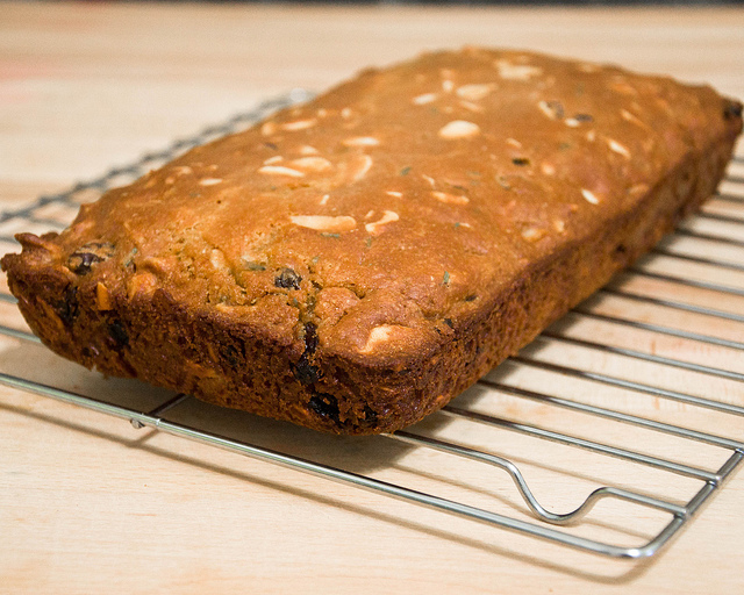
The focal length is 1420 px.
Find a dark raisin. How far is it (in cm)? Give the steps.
Position in the image: (88, 257)
Endpoints: (68, 267), (112, 245)
Size in the image = √((112 − 68)² + (267 − 245)²) = 49 px
True size ≈ 1.4 cm
Depth = focal length × true size ÷ size in the image = 1420 × 1.4 ÷ 49 = 40.6 cm
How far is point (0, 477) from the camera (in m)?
0.387
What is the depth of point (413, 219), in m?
0.402
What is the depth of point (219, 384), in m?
0.393
